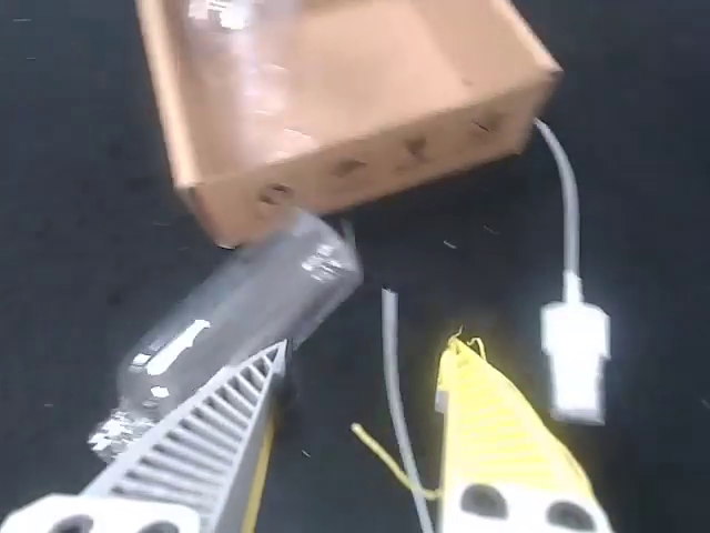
Please report the distance between the lens and the spot at (665,244).
221mm.
Please report the distance between the lens and the spot at (625,24).
280mm.
Please report the distance between the lens and the spot at (323,470).
196mm.
Please report the distance between the lens and the spot at (338,93).
281mm.
Please report the distance between the lens and the spot at (490,159).
248mm.
